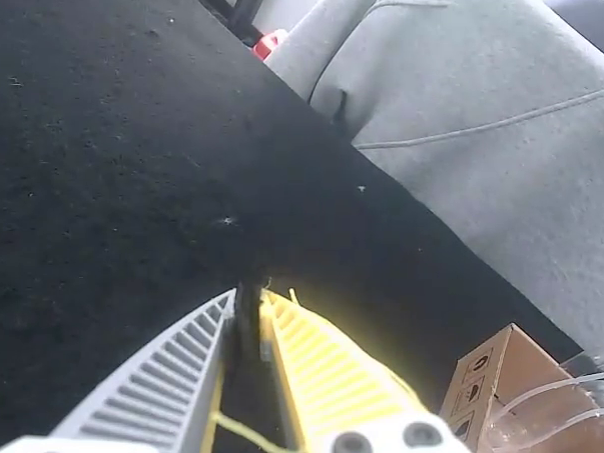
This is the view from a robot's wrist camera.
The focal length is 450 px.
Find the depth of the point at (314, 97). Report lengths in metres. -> About 0.549 metres from the camera.
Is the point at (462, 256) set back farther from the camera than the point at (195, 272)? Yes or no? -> Yes.
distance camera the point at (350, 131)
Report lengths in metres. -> That's 0.545 metres.
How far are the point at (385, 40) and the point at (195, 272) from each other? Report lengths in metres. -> Around 0.369 metres, point to point.
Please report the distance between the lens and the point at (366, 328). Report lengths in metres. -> It's roughly 0.305 metres from the lens.
